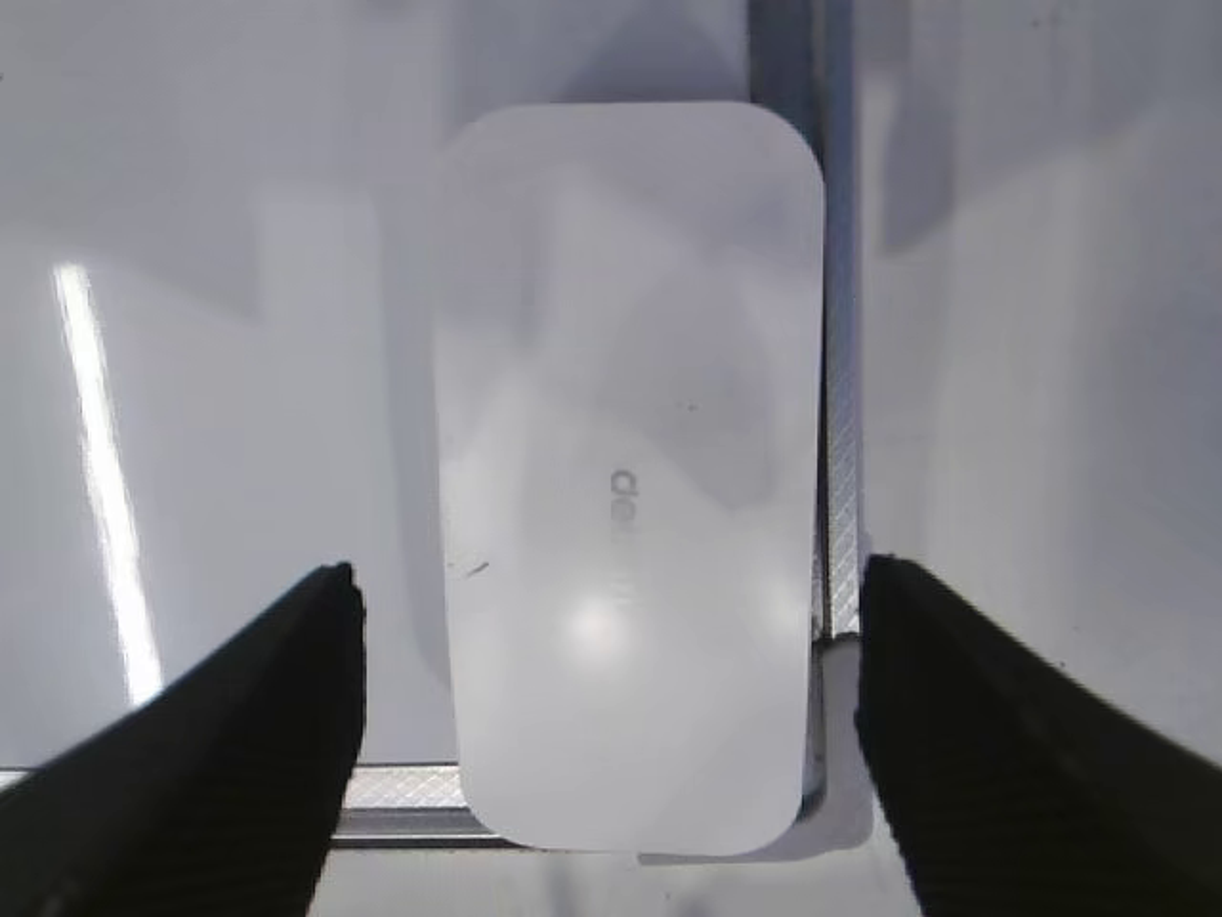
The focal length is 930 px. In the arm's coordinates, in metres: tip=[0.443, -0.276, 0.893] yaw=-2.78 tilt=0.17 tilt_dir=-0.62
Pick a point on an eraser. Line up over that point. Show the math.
Eraser: at (625, 480)
Where the gripper would land: (625, 498)
Offset right in the image ~ -0.001 m
Offset up in the image ~ 0.004 m
Image right, in the arm's axes = (cos(yaw), sin(yaw)) = (cos(-2.78), sin(-2.78)) = (-0.935, -0.354)
Image up, in the arm's axes = (-sin(yaw), cos(yaw)) = (0.354, -0.935)
Move = offset right * image right + offset up * image up = -0.001 * (-0.935, -0.354) + 0.004 * (0.354, -0.935) = (0.002, -0.003) m
Target = tip + move = (0.443, -0.276) + (0.002, -0.003) = (0.445, -0.279) m
Distance to move = sqrt(0.002**2 + (-0.003)**2) = 0.004 m
Lined up to begin with (within 0.02 m)? 0.004 < 0.02, so yes
